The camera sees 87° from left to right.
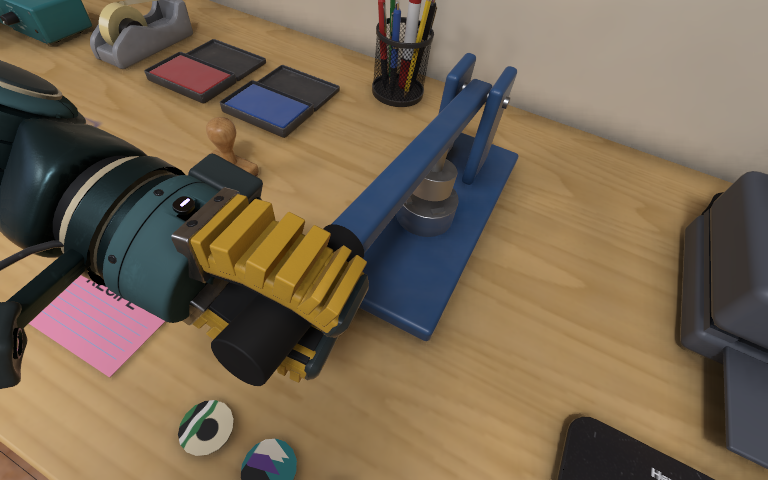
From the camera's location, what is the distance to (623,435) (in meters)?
0.330

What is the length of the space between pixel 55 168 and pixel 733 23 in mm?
654

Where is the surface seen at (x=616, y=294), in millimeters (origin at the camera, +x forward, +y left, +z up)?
(439, -251, -59)

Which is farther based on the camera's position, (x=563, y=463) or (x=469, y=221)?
(x=469, y=221)

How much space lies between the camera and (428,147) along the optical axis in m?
0.320

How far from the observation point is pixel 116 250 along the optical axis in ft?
0.584

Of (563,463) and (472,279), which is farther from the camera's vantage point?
(472,279)

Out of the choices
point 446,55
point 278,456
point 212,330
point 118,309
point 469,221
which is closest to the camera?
point 212,330

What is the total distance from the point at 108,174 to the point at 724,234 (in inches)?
20.24

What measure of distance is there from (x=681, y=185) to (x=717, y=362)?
277 millimetres

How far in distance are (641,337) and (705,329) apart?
0.053 metres

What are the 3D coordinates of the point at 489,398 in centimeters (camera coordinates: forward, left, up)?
(35.7, -9.3, -13.9)

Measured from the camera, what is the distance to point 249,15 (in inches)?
30.30

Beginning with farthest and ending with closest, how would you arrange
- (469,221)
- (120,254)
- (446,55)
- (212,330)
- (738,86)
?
(446,55) > (738,86) > (469,221) > (212,330) > (120,254)

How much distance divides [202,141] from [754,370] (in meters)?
0.639

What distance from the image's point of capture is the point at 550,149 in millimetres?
590

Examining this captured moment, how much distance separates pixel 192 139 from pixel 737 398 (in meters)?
0.638

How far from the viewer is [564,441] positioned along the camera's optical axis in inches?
12.88

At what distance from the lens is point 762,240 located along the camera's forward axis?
355 millimetres

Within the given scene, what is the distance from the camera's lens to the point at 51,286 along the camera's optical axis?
16.8cm

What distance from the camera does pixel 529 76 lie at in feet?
2.015

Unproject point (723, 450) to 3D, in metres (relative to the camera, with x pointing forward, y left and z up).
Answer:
(0.347, -0.289, -0.179)

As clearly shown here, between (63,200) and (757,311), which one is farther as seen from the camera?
(757,311)
